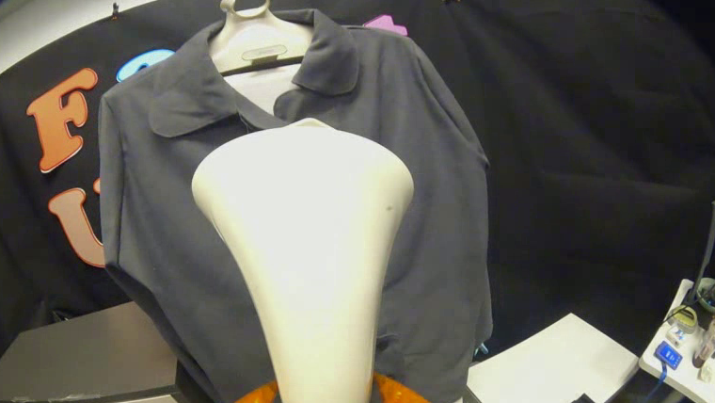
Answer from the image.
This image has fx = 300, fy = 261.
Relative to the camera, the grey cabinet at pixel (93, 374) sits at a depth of 0.24 metres.
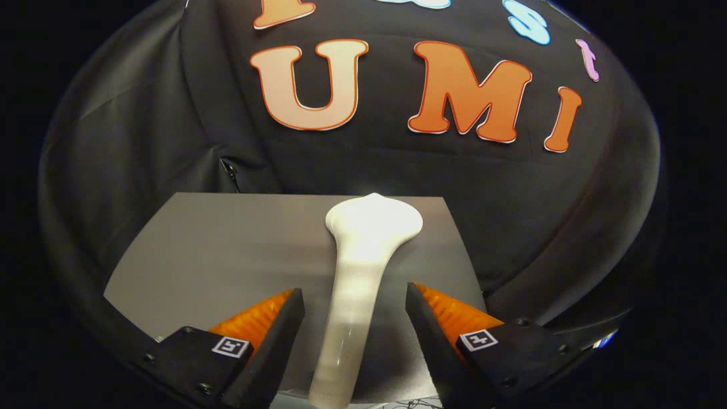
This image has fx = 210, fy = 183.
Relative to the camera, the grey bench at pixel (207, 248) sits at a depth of 0.21 metres.
